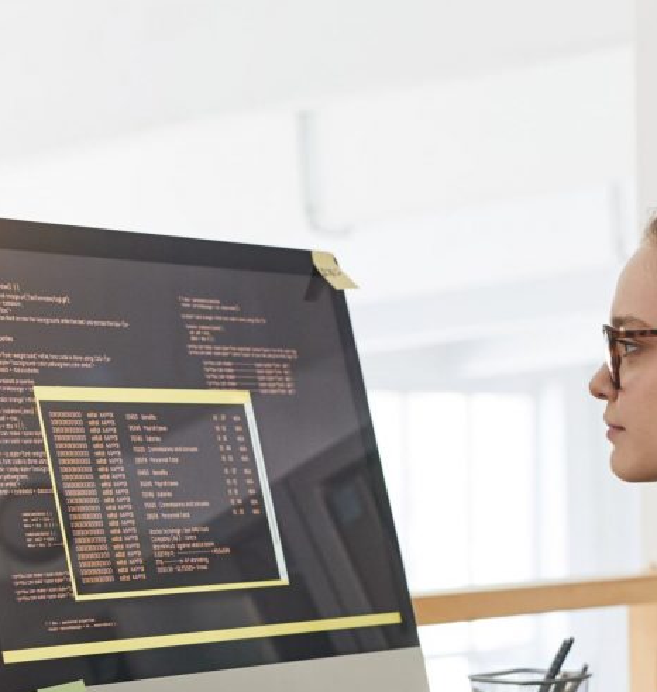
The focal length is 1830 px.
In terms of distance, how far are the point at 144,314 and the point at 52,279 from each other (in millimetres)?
98

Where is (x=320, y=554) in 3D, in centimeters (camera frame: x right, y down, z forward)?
(-1, 19, 170)

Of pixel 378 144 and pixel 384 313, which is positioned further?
pixel 384 313

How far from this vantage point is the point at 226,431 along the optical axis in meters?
1.66

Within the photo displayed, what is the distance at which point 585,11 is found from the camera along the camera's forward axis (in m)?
4.26

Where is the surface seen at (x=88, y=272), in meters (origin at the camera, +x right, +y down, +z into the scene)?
(-0.21, -0.06, 1.59)

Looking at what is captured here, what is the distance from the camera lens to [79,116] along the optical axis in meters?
5.05

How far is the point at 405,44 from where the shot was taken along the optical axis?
455cm

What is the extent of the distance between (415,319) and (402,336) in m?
0.12

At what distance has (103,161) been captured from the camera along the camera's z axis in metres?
6.49

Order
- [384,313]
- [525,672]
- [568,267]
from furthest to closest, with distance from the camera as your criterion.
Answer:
[384,313]
[568,267]
[525,672]

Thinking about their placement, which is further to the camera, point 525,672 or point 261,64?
point 261,64

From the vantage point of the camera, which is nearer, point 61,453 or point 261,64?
point 61,453

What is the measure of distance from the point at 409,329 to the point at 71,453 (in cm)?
842

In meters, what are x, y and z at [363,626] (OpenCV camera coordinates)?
(0.03, 0.26, 1.72)

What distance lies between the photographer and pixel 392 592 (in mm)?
1747

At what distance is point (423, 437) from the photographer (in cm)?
1272

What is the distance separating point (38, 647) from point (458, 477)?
1172 cm

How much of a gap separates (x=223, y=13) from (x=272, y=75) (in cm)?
24

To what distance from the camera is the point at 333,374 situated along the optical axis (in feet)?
5.84

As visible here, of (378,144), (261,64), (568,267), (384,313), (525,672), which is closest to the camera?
(525,672)

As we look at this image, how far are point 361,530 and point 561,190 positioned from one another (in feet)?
12.8

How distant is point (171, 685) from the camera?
1.53 m
